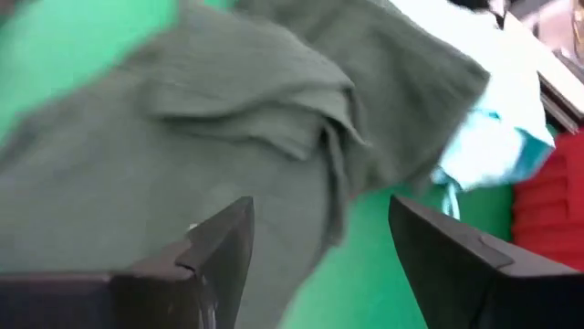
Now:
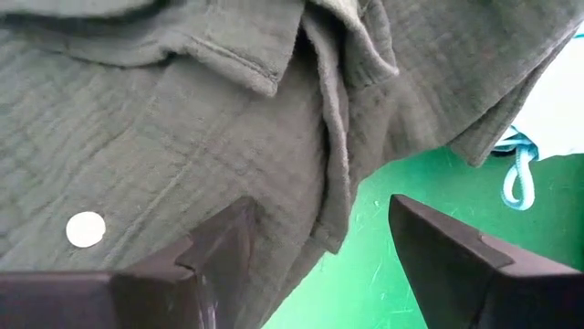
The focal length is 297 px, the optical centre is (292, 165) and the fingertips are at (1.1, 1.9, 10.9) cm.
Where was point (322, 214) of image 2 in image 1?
[331, 225]
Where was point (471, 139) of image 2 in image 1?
[417, 177]
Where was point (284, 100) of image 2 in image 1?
[309, 161]
